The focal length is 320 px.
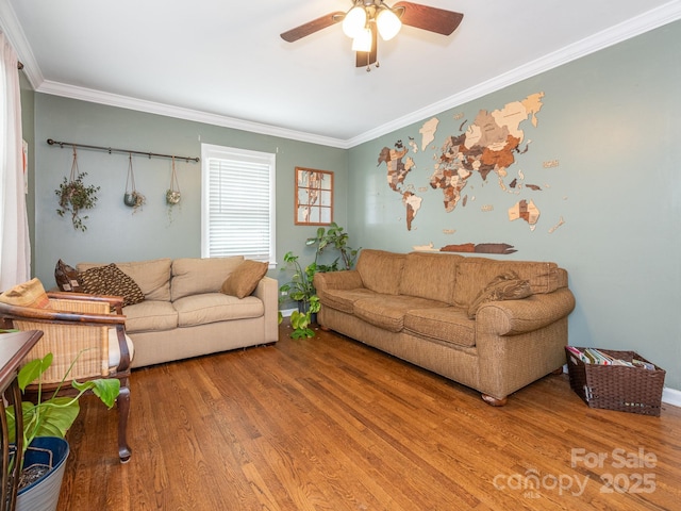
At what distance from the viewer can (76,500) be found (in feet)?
4.55

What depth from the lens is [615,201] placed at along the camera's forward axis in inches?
95.8

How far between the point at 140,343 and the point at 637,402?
3.68 metres

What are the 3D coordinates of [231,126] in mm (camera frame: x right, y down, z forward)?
(-1385, -1642, 4121)

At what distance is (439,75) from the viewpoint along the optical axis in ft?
9.85

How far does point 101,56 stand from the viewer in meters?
2.69

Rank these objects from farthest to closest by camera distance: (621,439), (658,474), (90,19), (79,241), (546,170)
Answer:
(79,241), (546,170), (90,19), (621,439), (658,474)

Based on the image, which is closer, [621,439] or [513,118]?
[621,439]

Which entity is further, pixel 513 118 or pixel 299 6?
pixel 513 118

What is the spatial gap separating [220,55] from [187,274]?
2.14m

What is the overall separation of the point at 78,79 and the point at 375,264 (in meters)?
3.56

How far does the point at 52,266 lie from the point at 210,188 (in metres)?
1.76

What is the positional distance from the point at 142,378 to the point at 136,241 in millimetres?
1658

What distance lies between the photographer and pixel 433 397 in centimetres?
234

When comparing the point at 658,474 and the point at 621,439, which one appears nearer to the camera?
the point at 658,474

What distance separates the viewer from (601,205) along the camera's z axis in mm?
2504

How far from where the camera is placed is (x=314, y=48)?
255cm

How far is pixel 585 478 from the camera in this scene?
5.04 feet

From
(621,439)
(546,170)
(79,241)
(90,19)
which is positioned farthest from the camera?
(79,241)

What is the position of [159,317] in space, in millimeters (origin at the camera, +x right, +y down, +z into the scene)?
(-1578, 541, 2822)

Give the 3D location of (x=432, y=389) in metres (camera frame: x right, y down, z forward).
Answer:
(0.70, 1.02, 2.48)

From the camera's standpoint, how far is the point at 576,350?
2.44 m

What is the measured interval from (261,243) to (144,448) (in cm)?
296
